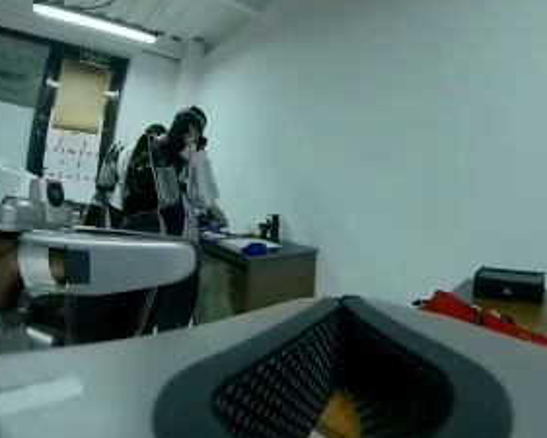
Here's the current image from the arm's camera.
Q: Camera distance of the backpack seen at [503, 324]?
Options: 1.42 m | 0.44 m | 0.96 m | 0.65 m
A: 0.44 m
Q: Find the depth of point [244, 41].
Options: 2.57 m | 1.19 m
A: 2.57 m
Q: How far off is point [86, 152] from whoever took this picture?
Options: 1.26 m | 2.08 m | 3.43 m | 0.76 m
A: 3.43 m
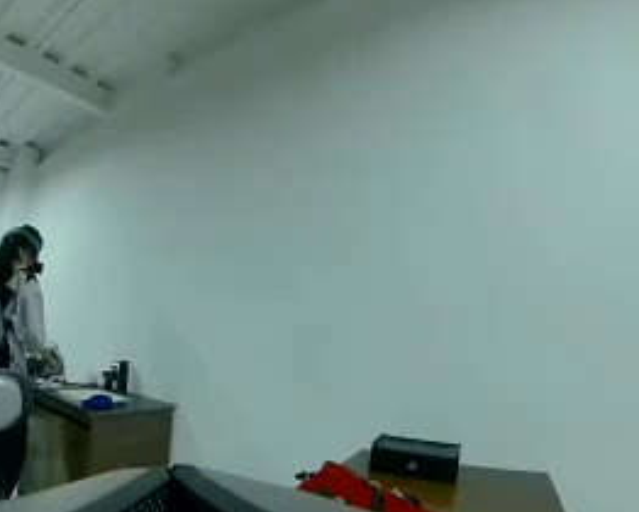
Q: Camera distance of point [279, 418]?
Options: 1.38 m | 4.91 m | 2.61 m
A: 1.38 m
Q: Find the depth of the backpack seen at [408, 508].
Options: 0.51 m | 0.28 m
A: 0.51 m
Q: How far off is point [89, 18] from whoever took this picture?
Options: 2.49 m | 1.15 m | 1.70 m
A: 1.70 m
